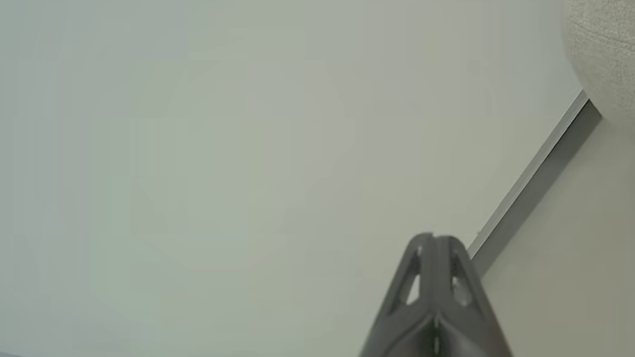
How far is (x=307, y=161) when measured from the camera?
0.670 meters

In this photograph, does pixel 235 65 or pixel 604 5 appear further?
pixel 235 65

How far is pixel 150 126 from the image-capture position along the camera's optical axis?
0.643 metres

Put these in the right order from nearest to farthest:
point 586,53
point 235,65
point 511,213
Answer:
point 586,53, point 235,65, point 511,213

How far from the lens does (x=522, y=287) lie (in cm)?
68.0

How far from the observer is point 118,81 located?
61.7 centimetres

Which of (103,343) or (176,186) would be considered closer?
(176,186)

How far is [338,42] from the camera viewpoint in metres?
0.598

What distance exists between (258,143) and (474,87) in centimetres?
31.3

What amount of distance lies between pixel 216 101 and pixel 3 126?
25.4cm

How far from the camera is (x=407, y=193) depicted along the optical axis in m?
0.693

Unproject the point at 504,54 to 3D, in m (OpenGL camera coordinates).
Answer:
(0.258, 0.175, -0.596)

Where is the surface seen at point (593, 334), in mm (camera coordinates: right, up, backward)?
(360, -207, -517)

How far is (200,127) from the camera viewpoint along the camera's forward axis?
0.647 meters

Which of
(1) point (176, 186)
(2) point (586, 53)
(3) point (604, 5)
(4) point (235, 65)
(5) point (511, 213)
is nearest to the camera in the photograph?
(3) point (604, 5)

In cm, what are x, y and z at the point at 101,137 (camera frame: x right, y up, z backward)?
(-27.0, 5.0, -64.8)

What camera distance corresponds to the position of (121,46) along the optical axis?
599 mm

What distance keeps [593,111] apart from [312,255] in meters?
0.524

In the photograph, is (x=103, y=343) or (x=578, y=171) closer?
(x=578, y=171)

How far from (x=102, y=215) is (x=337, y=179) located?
1.081 ft

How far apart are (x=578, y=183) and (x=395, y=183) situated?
0.968ft

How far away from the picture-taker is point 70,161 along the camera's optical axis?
66.1cm

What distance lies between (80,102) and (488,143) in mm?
543
